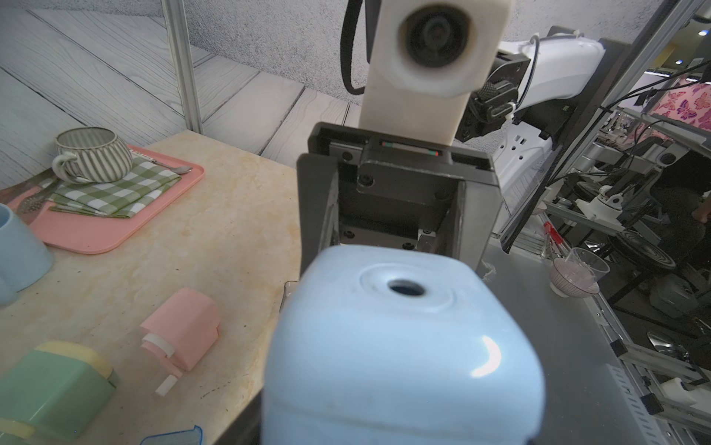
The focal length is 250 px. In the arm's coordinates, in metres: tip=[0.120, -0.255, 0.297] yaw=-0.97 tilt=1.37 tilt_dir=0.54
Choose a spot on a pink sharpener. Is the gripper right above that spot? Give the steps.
Pink sharpener: pixel (184, 330)
Where the gripper would land: below the picture
Offset right in the picture ≈ -0.162 m
Offset up in the picture ≈ 0.117 m
Picture right, in the arm's axes = (cos(yaw), sin(yaw)) = (cos(-0.97), sin(-0.97)) = (0.565, -0.825)
Picture up, in the arm's axes = (-sin(yaw), cos(yaw)) = (0.825, 0.565)
Move = offset right × picture right + offset up × picture up = -0.162 × (0.565, -0.825) + 0.117 × (0.825, 0.565) = (0.005, 0.200) m
Target = tip + move = (0.120, -0.255) + (0.005, 0.200) = (0.125, -0.055) m
Distance to move = √(0.005² + 0.200²) = 0.200 m
Lined up (within 0.02 m)? 0.200 ≥ 0.02, so no
